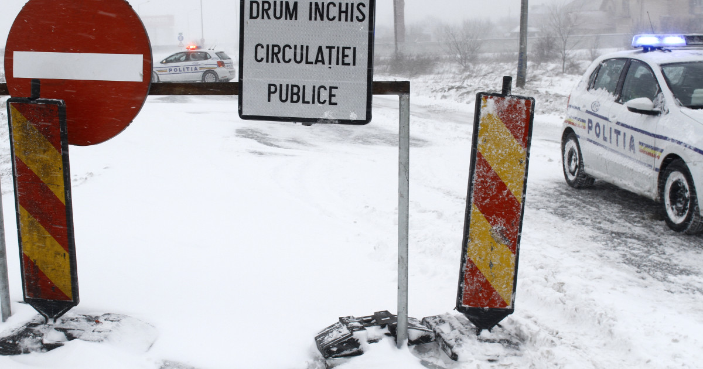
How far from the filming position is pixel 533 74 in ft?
81.9

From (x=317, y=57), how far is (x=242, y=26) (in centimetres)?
41

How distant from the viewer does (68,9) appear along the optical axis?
2.85 m

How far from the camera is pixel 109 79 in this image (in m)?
2.92

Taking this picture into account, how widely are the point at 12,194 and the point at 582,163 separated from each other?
21.8 feet

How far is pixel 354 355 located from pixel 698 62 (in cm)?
502

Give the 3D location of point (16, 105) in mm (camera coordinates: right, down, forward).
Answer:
(-1678, -398, 2859)

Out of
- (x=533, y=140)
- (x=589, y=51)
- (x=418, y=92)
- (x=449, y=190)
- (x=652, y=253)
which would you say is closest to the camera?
(x=652, y=253)

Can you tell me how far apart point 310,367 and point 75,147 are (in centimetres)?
652

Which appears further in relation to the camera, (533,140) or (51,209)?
(533,140)

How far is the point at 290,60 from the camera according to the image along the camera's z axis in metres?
2.83

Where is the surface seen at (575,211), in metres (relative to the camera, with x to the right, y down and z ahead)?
(2.41, 0.29, 6.12)

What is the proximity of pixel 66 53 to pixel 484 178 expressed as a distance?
224 cm

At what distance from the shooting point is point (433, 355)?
3.06 meters

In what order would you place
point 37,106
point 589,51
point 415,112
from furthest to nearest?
point 589,51, point 415,112, point 37,106

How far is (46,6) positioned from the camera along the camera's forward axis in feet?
9.32

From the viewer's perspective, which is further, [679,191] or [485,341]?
[679,191]

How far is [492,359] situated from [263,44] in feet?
6.54

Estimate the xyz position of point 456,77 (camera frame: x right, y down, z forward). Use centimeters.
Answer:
(497, -508, 2697)

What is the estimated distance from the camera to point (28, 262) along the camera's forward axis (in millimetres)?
3021

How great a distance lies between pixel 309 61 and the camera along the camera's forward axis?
2.82m

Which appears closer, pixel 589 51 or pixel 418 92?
pixel 418 92

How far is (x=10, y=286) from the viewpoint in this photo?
11.9 ft
